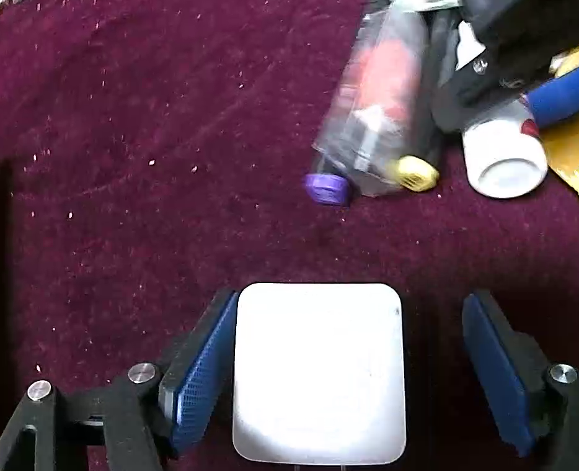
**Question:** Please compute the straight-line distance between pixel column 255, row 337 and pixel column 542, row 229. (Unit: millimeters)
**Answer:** I'd say 111 millimeters.

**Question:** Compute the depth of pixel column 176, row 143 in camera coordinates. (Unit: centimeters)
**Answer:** Roughly 16.2 centimeters from the viewpoint.

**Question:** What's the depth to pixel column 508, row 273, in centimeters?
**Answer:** About 11.8 centimeters.

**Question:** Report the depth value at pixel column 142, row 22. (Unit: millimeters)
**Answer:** The camera is 212 millimeters from pixel column 142, row 22.

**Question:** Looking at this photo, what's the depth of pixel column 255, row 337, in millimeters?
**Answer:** It's roughly 98 millimeters from the lens.

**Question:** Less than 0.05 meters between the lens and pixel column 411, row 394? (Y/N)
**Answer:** N

